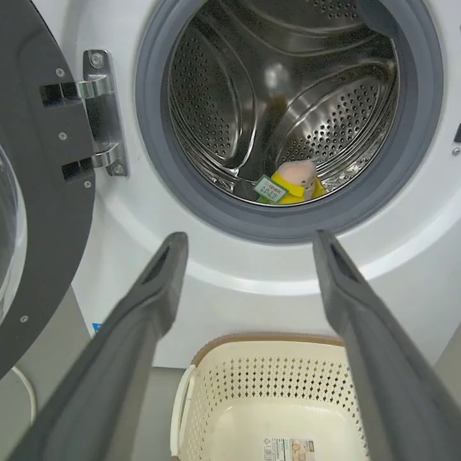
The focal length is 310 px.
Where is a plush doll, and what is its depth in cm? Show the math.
Pixel: (296, 186)
Edge pixels: (258, 193), (316, 175)
Apparent size = sqrt((316 - 258)^2 + (193 - 175)^2) = 61 px
Physical size ≈ 10.3 cm
Distance from the camera = focal length * physical size / apparent size = 310 * 10.3 / 61 = 52.3 cm
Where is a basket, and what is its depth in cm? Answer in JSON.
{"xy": [264, 408], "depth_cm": 54.1}
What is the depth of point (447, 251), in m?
0.41
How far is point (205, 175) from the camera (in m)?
0.47
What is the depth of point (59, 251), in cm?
33.4
